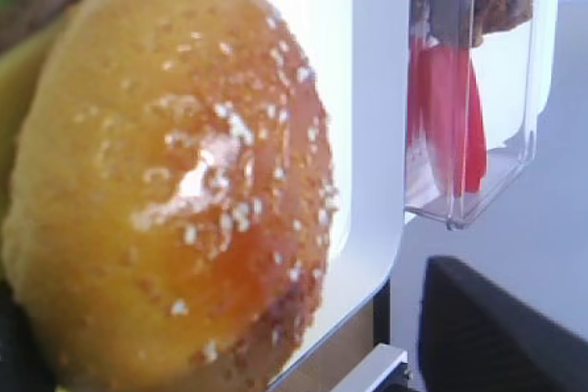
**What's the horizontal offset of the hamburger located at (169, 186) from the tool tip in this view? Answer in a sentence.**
Relative to the jaws, the side-to-side position of the hamburger located at (169, 186) is 1.1 cm to the left.

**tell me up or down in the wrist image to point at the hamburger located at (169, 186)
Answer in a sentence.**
In the wrist camera image, pointing straight at the hamburger located at (169, 186) requires the gripper to move up.

